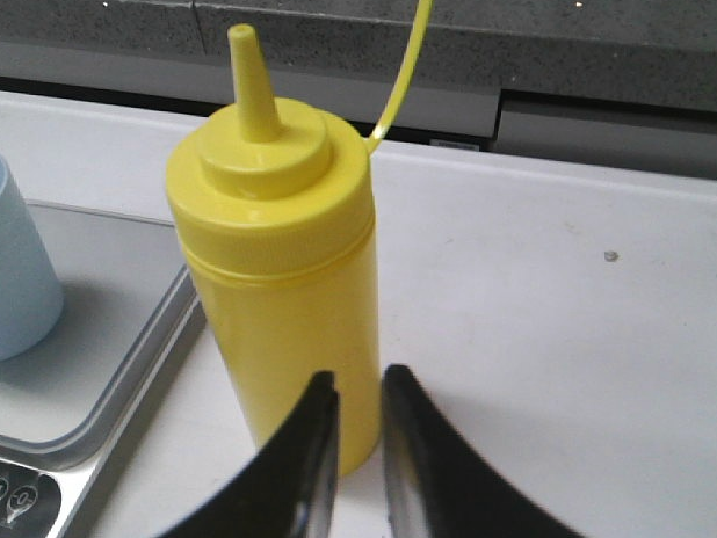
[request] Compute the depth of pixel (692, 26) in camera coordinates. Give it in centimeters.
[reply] 35.8 centimeters
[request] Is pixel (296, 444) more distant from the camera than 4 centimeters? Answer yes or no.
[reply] yes
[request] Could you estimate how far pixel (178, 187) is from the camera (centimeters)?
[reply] 15.9 centimeters
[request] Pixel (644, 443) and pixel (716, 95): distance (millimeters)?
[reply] 221 millimeters
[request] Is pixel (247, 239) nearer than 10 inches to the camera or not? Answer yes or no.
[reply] yes
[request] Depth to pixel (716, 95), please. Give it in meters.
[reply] 0.352 meters
